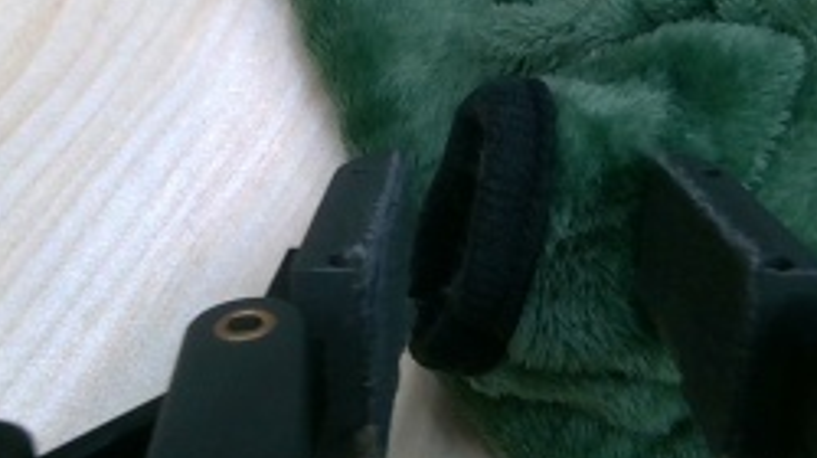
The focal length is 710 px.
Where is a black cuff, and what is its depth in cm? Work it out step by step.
Location: (482, 220)
Endpoints: (437, 367), (533, 78)
Size in pixels = √((533 − 437)² + (367 − 78)²) = 305 px
True size ≈ 4.4 cm
Depth = focal length × true size / size in pixels = 710 × 4.4 / 305 = 10.2 cm
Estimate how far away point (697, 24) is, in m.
0.105
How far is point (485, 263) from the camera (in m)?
0.095
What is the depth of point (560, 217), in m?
0.102
